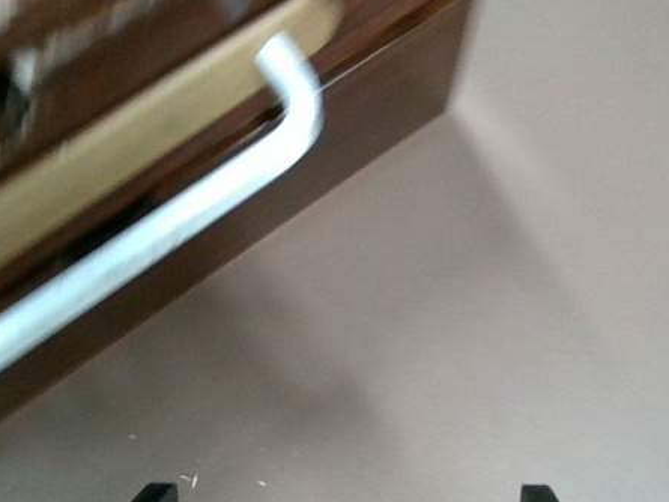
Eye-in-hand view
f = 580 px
Q: From the camera's point of view, which is nearer: pixel [87, 2] or the handle at pixel [157, 238]?
A: pixel [87, 2]
Q: From the camera's point of view, which is nearer: pixel [172, 131] or pixel [581, 248]?
A: pixel [172, 131]
Q: From the camera's point of view, which is nearer: pixel [340, 427] or pixel [95, 114]?
A: pixel [95, 114]
Q: Work out how far pixel [523, 371] is from the camera's viewpoint.
A: 11.7 inches
Q: I'd like the distance from the camera to pixel [472, 221].
A: 12.6 inches
Q: For the log: distance between pixel [172, 131] and the handle at pixel [157, 238]?
A: 1.3 inches
Q: Tell me the distance between pixel [95, 114] and pixel [523, 371].
A: 9.2 inches
